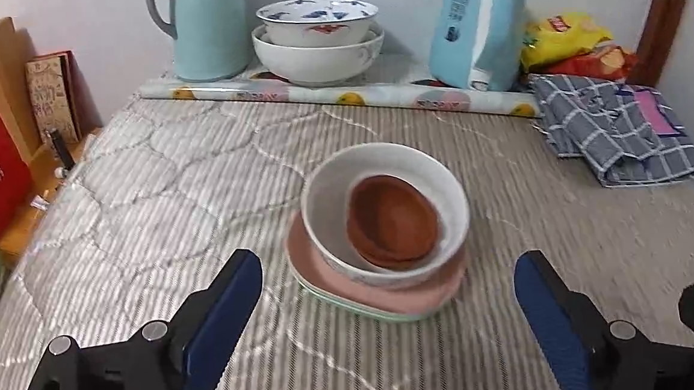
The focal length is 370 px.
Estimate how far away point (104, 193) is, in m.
0.338
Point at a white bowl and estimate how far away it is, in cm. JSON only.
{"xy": [285, 32], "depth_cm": 46.2}
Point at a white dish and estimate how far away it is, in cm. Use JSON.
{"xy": [298, 64], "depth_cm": 46.6}
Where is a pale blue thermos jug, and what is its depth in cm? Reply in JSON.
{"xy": [208, 29], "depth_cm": 48.0}
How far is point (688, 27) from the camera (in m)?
0.540
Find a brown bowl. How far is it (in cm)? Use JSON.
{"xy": [392, 225], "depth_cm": 28.4}
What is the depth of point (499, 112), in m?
0.516
